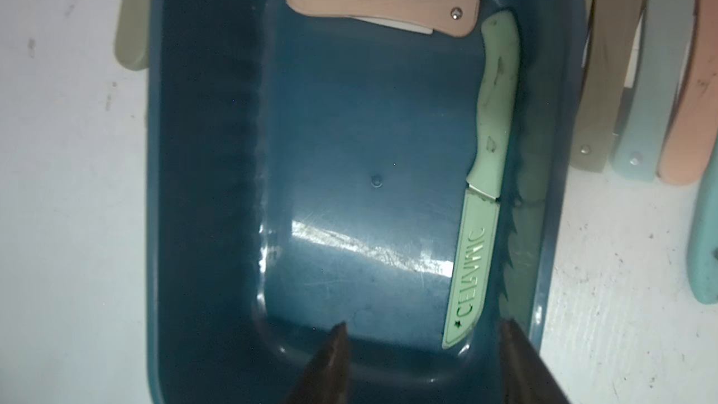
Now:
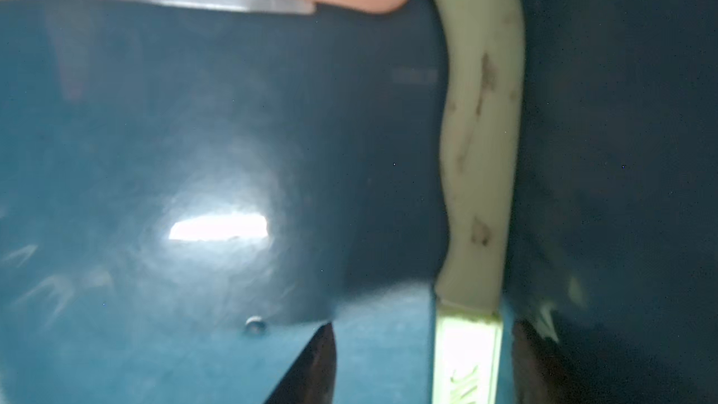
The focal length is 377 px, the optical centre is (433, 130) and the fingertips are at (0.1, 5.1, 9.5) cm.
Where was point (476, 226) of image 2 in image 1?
[489, 141]
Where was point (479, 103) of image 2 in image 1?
[495, 78]
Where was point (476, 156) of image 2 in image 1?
[492, 104]
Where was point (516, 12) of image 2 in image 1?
[516, 41]
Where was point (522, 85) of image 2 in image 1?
[517, 74]
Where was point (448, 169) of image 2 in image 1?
[479, 110]
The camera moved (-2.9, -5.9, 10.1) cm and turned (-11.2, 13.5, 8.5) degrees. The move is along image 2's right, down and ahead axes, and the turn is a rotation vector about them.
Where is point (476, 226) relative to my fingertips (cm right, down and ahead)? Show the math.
In image 1: (489, 141)
Lens distortion: small
Corrected for the turn = (489, 141) rotated by (11.2, -13.5, -8.5) degrees = (395, 65)
Disparity in y = 65 - 226 = -161 px
Pixels from centre = 65 - 130 = -65 px
Depth = (focal length * move down - pixels from centre * move ahead) / disparity = (377 * (-5.9) - (-65) * 10.1) / (-161) = (-2224.3 - (-656.5)) / (-161) = -1567.8 / (-161) = 9.7 cm
Right of the camera: about 1.1 cm
Down from the camera: about 2.3 cm
Offset = (right, down, depth) - fingertips = (1.1, 2.3, 9.7) - (0.1, 5.1, 9.5) = (1.0, -2.8, 0.2) cm
Between the fingers? no
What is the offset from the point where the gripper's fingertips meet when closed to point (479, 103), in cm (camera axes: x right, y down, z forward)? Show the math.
In image 1: (495, 78)
Lens distortion: small
Corrected for the turn = (495, 78) rotated by (11.2, -13.5, -8.5) degrees = (392, -2)
Disparity in y = -2 - 103 = -105 px
Pixels from centre = -2 - 130 = -132 px
Depth = (focal length * move down - pixels from centre * move ahead) / disparity = (377 * (-5.9) - (-132) * 10.1) / (-105) = (-2224.3 - (-1333.2)) / (-105) = -891.1 / (-105) = 8.5 cm
Right of the camera = (x - centre x) * depth / focal length = (479 - 433) * 8.5 / 377 = 1.0 cm
Down from the camera = (y - centre y) * depth / focal length = (103 - 130) * 8.5 / 377 = -0.6 cm
Offset = (right, down, depth) - fingertips = (1.0, -0.6, 8.5) - (0.1, 5.1, 9.5) = (0.9, -5.7, -1.0) cm
Between the fingers? no
